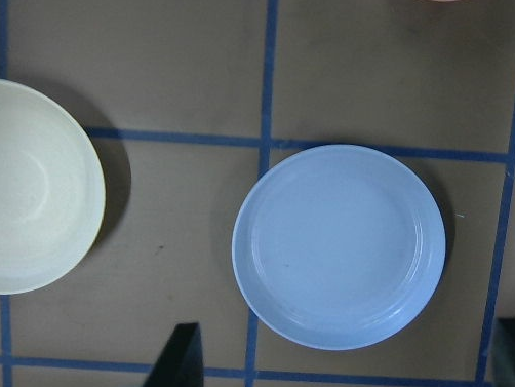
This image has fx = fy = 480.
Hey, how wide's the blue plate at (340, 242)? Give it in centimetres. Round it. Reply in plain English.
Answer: The blue plate at (340, 242) is roughly 20 centimetres across.
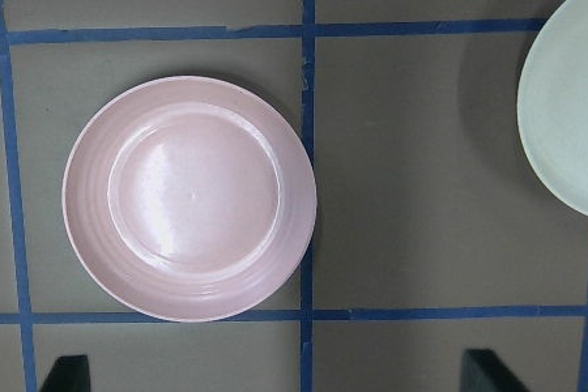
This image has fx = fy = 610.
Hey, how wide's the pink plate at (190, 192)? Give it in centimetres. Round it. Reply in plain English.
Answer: The pink plate at (190, 192) is roughly 20 centimetres across.
